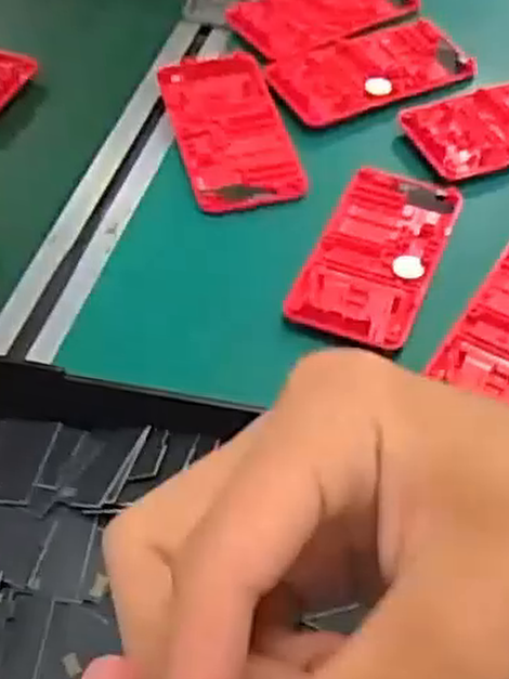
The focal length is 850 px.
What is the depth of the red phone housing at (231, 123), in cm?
49.0
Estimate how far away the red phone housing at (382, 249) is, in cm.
43.5
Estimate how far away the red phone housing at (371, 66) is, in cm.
51.9
